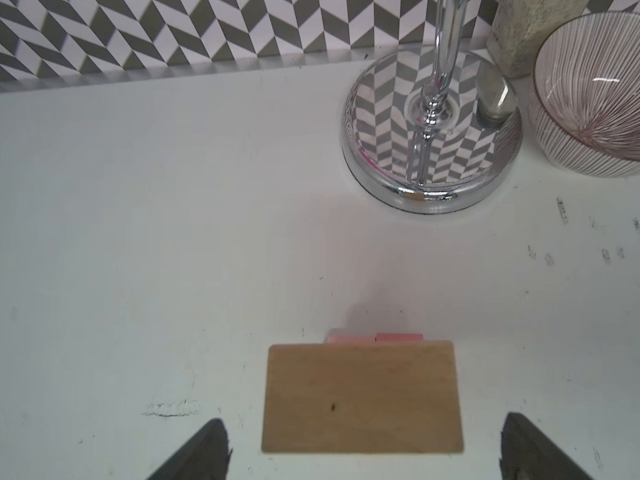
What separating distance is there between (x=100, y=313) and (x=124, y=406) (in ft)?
0.232

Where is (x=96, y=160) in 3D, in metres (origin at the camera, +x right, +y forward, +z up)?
(-0.202, 0.317, 0.065)

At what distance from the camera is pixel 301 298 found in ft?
0.744

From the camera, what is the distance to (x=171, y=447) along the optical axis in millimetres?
205

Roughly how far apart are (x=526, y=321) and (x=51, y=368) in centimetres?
34.0

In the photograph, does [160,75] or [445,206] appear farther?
[160,75]

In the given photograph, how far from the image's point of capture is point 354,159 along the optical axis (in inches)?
9.63

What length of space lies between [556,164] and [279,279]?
0.750ft

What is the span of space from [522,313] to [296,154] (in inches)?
8.40

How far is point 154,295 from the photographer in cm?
25.0

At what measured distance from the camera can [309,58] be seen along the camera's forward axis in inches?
13.14

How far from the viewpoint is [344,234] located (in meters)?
0.240

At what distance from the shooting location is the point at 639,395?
0.160 metres

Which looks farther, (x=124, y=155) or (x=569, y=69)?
(x=124, y=155)

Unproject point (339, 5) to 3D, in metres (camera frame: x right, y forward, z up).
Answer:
(0.021, 0.300, 0.201)

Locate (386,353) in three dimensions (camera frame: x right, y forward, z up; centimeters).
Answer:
(2.1, 9.3, -3.4)

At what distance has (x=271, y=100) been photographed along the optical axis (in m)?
0.311

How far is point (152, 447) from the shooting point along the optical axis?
20.7cm

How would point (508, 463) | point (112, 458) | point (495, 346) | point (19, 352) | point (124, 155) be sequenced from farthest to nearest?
point (124, 155), point (19, 352), point (112, 458), point (495, 346), point (508, 463)

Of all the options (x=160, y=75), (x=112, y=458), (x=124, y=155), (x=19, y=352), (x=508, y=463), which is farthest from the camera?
(x=160, y=75)

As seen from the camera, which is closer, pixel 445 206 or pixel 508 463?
pixel 508 463

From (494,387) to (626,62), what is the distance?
0.783ft

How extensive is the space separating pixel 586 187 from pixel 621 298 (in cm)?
8.3
